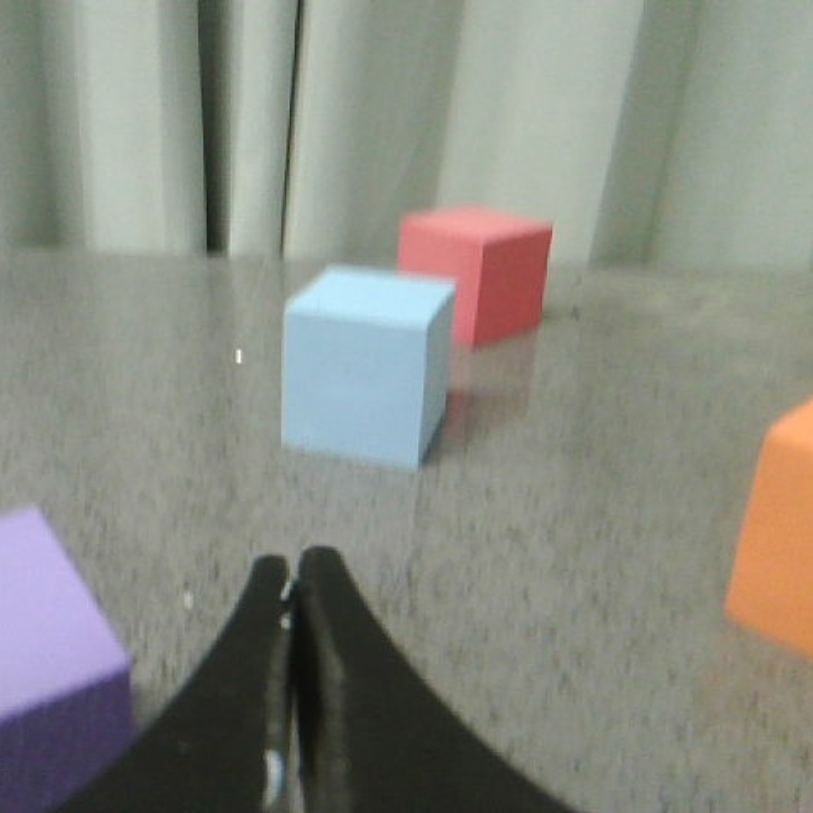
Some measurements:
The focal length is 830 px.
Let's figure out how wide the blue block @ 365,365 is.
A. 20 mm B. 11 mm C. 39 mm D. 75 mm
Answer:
D
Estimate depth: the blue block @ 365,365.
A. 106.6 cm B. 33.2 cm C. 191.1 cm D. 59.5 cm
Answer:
B
